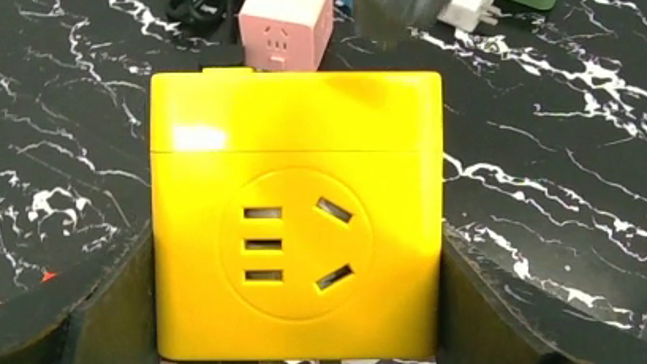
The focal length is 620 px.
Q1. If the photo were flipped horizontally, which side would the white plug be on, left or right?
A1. left

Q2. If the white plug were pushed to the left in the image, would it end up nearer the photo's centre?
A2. yes

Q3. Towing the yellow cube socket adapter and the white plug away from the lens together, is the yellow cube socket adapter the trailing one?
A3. yes

